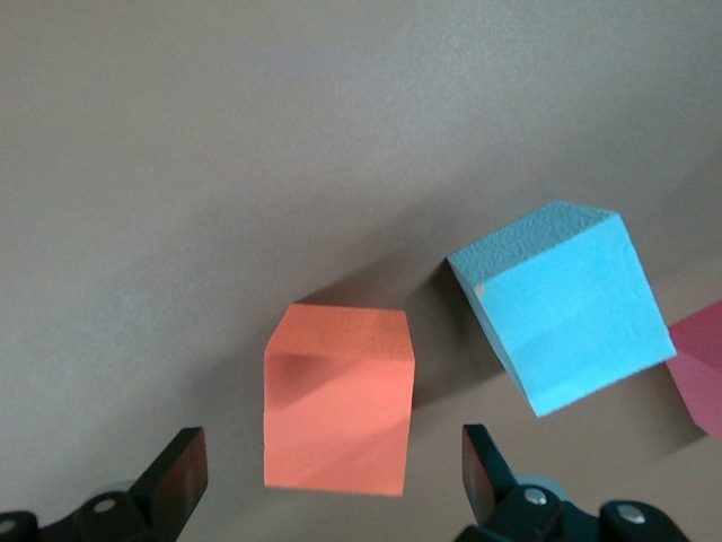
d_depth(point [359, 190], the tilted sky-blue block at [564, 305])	4.9 cm
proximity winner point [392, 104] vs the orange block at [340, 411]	The orange block at [340, 411]
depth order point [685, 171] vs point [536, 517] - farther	Point [685, 171]
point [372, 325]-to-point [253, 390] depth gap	3.5 cm
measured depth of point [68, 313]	22.9 cm
